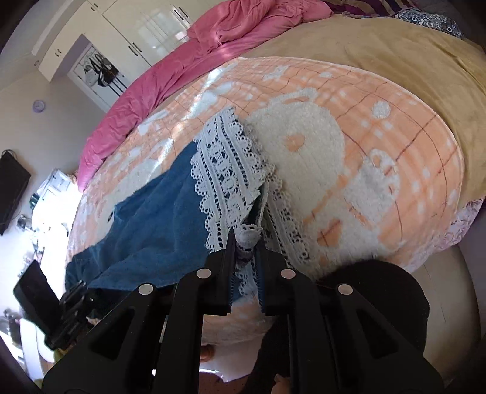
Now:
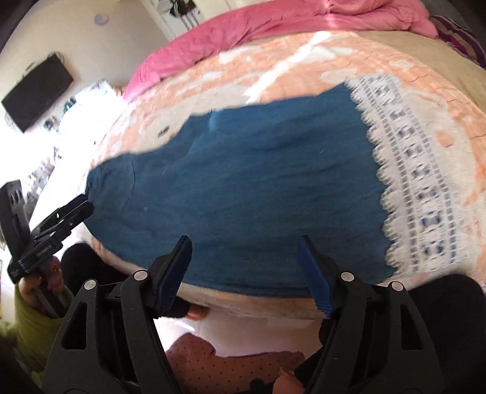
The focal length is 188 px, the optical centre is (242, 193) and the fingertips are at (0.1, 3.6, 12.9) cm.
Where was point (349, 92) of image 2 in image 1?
[196, 146]
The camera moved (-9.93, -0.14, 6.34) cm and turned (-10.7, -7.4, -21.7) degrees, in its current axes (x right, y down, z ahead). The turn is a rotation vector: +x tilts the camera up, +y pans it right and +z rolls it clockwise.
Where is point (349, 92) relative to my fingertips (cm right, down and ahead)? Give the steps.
Same point in image 1: (196, 146)
Lens distortion: too large to triangulate
Depth by eye ≈ 14.5 cm
Right of the camera ≈ 10.7 cm
Down from the camera ≈ -10.2 cm
Offset = (right, down, depth) - fingertips = (10.7, -10.2, 14.5) - (0.1, 3.6, 12.9) = (10.6, -13.8, 1.6) cm
If I closed now, would that point be between the fingertips? no
